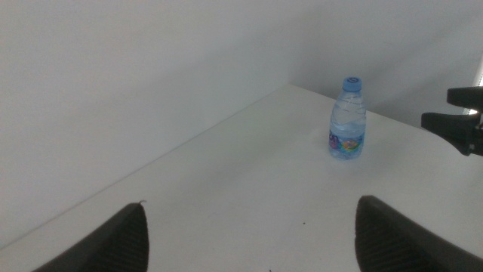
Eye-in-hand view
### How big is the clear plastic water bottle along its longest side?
around 16.0 cm

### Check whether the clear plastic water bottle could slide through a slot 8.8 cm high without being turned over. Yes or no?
no

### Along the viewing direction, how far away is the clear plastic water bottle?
around 61.1 cm

